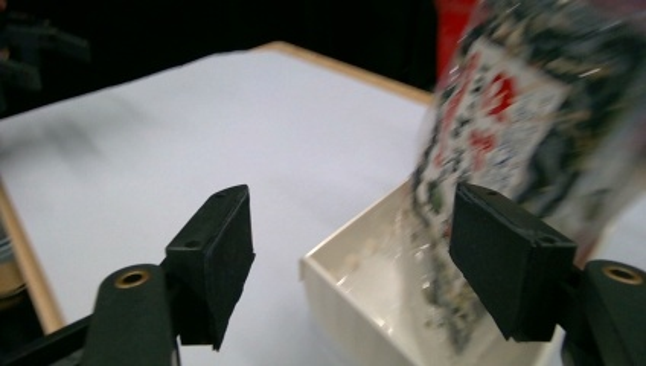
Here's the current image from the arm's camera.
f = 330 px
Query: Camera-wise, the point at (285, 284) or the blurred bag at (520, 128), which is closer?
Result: The blurred bag at (520, 128).
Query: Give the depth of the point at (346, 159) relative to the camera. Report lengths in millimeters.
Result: About 416 millimeters.
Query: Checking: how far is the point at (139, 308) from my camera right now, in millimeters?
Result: About 56 millimeters.
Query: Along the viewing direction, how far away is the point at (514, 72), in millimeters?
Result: About 169 millimeters.
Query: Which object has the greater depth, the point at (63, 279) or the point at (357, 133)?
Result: The point at (357, 133).
